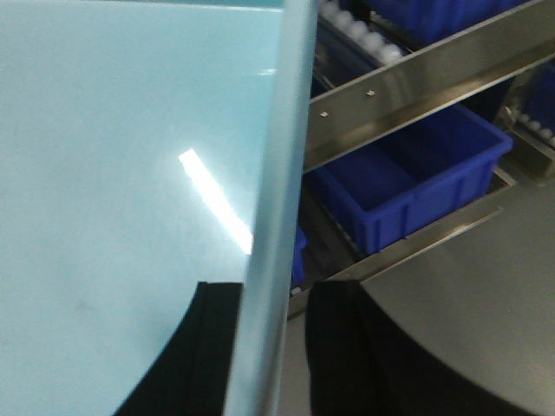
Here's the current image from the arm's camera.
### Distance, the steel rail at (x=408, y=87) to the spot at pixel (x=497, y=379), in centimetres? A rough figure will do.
89 cm

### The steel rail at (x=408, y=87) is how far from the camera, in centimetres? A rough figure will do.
50 cm

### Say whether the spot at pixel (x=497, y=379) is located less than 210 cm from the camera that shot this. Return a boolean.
true

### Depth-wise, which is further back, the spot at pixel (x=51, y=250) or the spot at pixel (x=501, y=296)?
the spot at pixel (x=501, y=296)

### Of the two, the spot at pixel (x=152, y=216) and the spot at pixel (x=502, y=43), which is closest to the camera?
the spot at pixel (x=152, y=216)

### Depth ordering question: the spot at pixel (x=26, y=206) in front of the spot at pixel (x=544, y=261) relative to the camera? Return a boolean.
true

